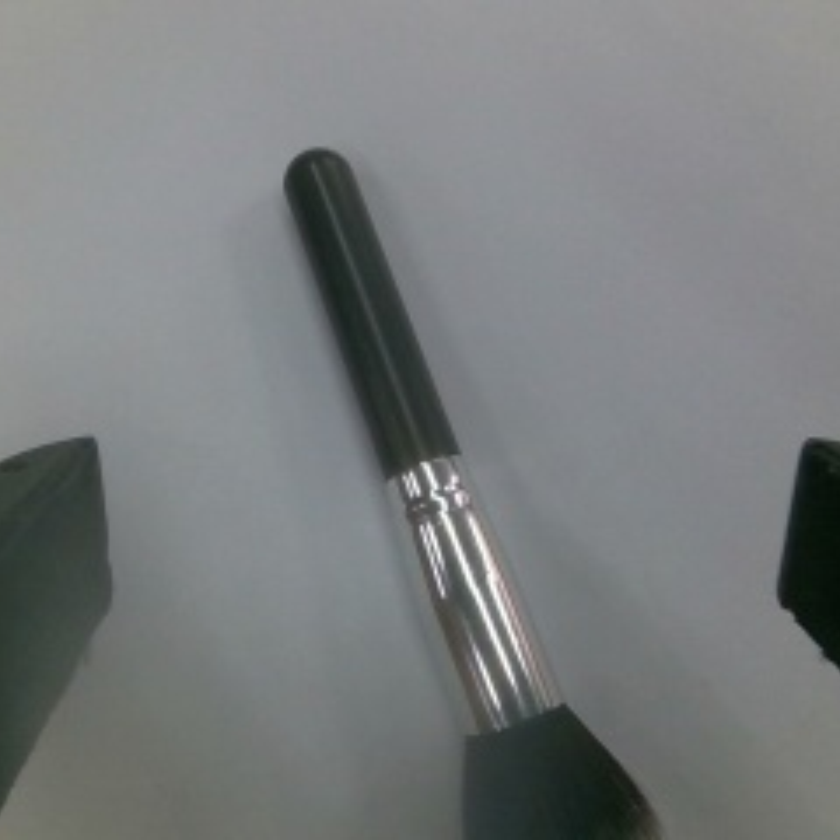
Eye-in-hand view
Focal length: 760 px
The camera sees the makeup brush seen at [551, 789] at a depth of 13 cm.
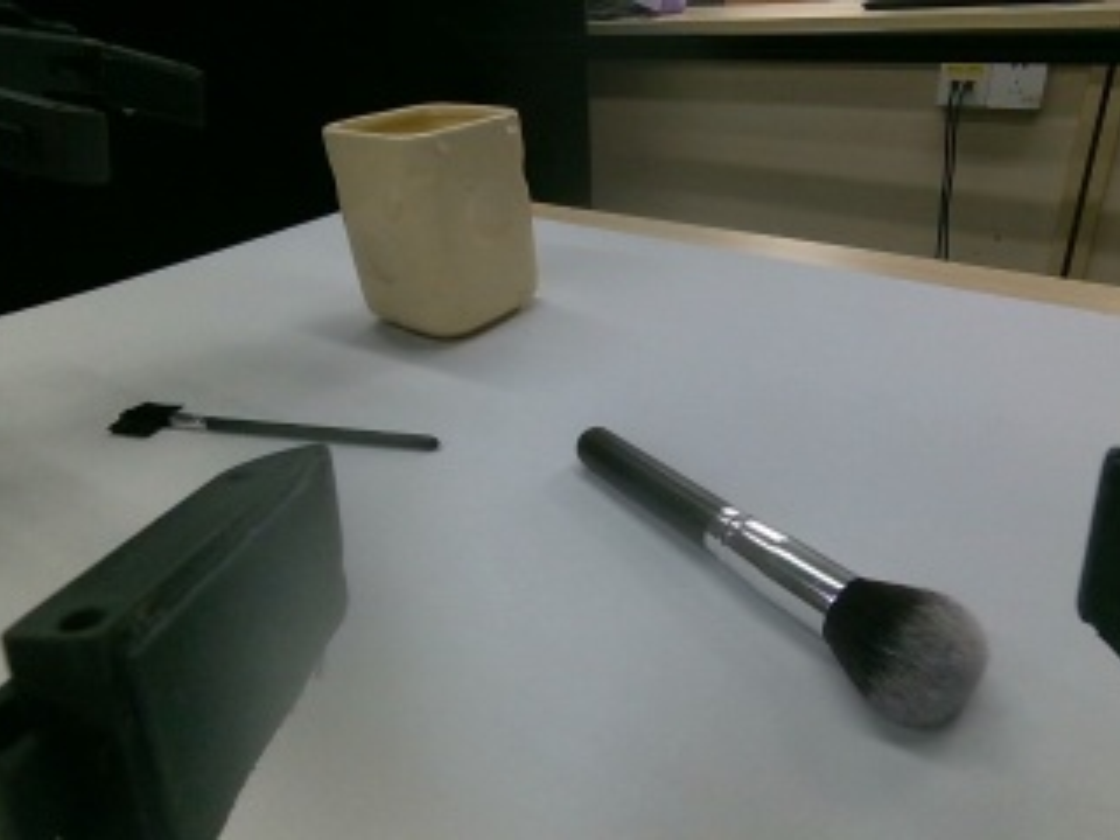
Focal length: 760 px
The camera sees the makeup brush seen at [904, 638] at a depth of 19 cm.
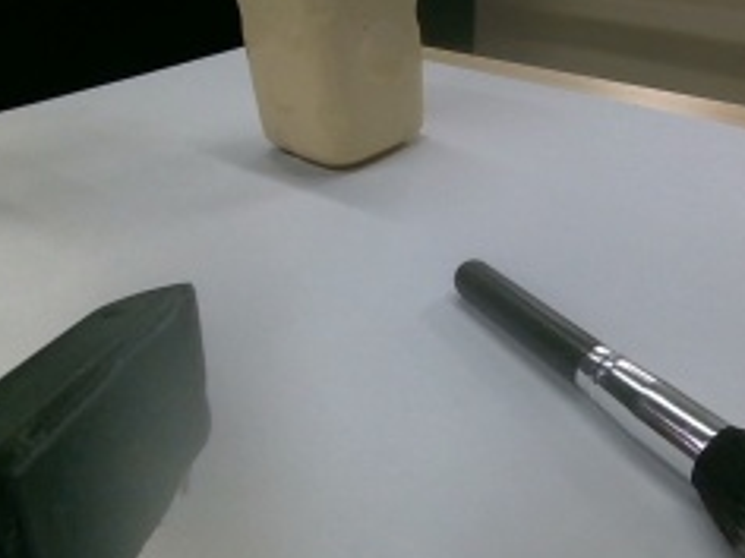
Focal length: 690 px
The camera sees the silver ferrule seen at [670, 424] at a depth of 20 cm.
